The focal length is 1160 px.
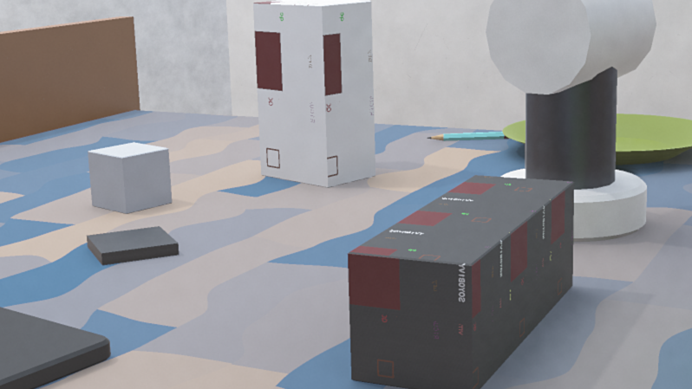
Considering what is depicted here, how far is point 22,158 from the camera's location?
1251mm

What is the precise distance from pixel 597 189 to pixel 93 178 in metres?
0.431

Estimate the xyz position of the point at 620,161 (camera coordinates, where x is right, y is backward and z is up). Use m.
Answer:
(0.264, -1.116, 0.032)

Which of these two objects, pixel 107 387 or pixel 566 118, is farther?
pixel 566 118

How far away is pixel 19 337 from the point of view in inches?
25.92

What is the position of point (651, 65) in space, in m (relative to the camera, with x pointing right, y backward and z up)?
(0.395, -1.500, 0.167)

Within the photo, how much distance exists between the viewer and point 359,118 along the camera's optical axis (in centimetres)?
108.0

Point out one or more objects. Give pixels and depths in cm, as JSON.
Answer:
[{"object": "box", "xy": [315, 90], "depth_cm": 105.2}, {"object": "pencil", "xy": [469, 136], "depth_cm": 127.1}, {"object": "cube", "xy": [130, 178], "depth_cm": 98.6}]

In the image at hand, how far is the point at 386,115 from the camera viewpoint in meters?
1.692

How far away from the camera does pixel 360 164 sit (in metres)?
1.090

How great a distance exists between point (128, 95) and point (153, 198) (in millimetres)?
573

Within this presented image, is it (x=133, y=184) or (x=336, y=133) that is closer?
(x=133, y=184)

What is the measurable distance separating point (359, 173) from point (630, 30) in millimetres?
322

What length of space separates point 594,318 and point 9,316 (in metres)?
0.349

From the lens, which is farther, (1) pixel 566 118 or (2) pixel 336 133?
(2) pixel 336 133

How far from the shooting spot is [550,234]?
696 millimetres

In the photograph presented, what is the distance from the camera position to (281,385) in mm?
609

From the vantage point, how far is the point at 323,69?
1.040m
